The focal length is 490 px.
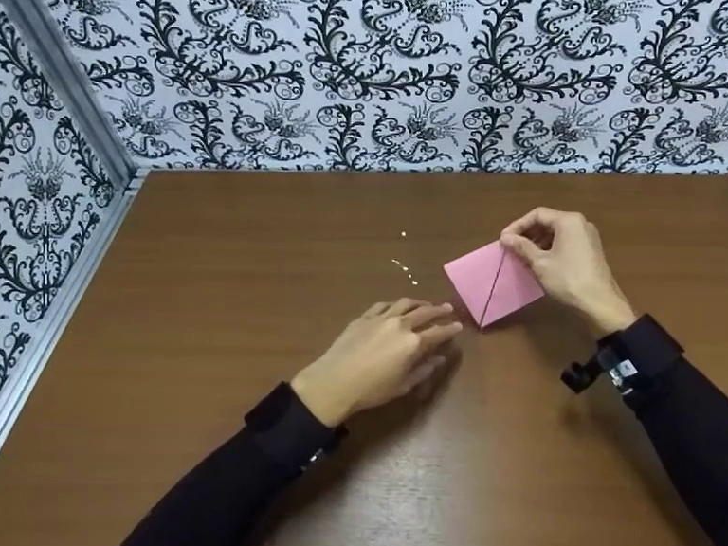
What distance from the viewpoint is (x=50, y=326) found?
0.779 meters

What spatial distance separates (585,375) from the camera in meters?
0.495

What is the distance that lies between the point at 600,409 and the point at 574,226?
226 mm

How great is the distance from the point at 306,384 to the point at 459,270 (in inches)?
9.70

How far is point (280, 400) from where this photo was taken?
0.484 metres

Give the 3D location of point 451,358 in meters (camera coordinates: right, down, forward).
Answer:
(0.113, 0.109, 0.622)

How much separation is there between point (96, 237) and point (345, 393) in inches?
24.34

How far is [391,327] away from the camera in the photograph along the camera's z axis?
51.2 centimetres

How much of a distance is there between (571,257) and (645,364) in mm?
127

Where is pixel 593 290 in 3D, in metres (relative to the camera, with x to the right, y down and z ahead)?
(0.234, 0.017, 0.483)

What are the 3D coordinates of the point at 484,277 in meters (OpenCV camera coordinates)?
(0.152, 0.006, 0.610)

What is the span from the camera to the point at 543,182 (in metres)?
0.848

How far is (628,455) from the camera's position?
1.743ft

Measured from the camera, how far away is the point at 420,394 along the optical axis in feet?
1.978

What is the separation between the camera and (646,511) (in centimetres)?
49.4

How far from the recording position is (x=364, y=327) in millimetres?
521
